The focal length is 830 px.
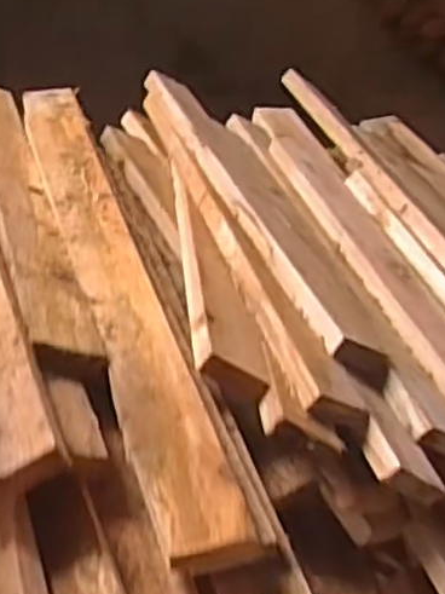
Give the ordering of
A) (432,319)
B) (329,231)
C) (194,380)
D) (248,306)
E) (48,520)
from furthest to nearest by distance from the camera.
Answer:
(329,231)
(432,319)
(248,306)
(194,380)
(48,520)

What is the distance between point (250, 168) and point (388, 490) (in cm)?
41.8

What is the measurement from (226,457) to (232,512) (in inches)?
1.76

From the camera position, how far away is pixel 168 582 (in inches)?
18.33

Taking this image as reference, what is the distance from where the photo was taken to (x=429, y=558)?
60.9 cm

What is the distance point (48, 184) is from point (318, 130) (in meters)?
0.430

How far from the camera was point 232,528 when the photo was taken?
0.457 meters

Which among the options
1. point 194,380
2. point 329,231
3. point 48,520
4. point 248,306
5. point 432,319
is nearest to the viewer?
point 48,520

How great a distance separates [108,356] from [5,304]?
76mm

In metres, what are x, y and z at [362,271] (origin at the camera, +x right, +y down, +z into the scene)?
(0.133, -0.024, 0.812)

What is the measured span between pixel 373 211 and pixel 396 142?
320 mm

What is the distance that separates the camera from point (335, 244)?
2.734ft

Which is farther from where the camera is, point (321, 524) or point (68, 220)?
point (68, 220)

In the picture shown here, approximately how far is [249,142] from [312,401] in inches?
18.70

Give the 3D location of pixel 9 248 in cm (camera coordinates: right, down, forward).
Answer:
(-15.7, -3.6, 60.3)

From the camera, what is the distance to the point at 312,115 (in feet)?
3.393

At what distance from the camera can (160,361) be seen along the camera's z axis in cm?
55.5

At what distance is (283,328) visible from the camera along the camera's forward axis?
627 mm

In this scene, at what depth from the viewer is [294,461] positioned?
595 millimetres

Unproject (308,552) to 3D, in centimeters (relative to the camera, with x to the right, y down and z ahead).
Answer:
(6.3, 18.7, 60.5)

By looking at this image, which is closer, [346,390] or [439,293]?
[346,390]

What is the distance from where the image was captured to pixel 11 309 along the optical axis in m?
0.522

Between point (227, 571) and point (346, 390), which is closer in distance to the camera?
point (227, 571)
